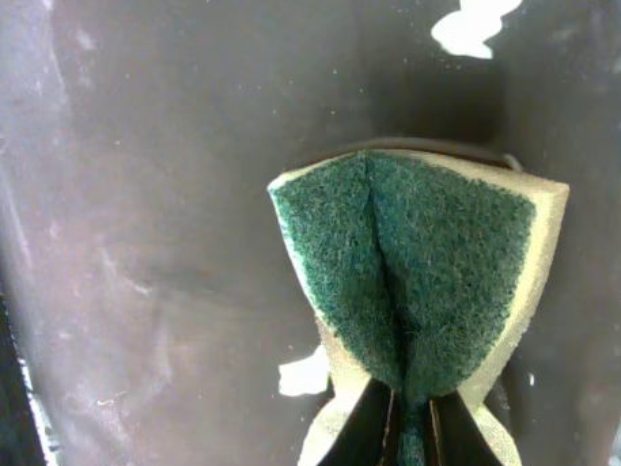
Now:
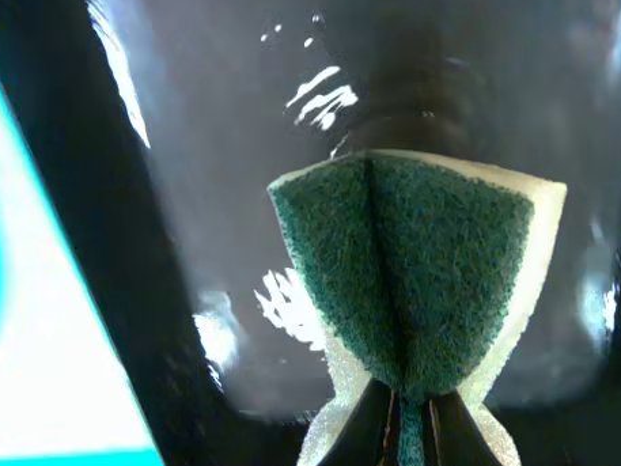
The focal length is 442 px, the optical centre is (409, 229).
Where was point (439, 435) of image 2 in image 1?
on the gripper
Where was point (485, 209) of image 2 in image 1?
moved
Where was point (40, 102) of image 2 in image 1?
out of view
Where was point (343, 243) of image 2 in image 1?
moved
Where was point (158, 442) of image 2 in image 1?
out of view
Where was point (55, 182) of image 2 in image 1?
out of view
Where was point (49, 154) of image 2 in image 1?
out of view
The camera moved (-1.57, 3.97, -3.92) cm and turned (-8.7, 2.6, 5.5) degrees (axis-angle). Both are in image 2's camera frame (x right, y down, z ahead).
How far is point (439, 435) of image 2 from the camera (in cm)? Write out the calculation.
Same point in image 1: it moves with the camera, so can't triangulate
Depth by eye ~ 6.3 cm
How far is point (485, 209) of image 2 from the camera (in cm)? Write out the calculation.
Same point in image 1: it moved, so can't triangulate
Depth by eye ~ 8.3 cm
